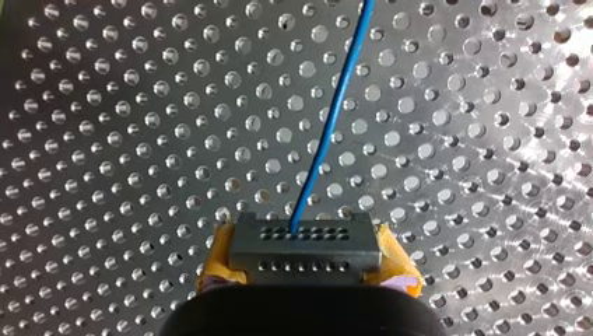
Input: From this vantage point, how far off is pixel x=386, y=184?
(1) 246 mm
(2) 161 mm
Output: 1
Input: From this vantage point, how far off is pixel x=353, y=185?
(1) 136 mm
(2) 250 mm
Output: 2
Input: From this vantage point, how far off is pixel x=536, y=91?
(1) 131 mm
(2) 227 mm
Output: 2
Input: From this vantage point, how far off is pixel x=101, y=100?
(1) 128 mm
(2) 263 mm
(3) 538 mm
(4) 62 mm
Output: 2
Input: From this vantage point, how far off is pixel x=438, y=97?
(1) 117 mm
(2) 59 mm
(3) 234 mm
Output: 3
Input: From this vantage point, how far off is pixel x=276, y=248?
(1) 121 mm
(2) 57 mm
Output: 1
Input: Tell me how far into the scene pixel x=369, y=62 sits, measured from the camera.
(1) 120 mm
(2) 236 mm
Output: 2
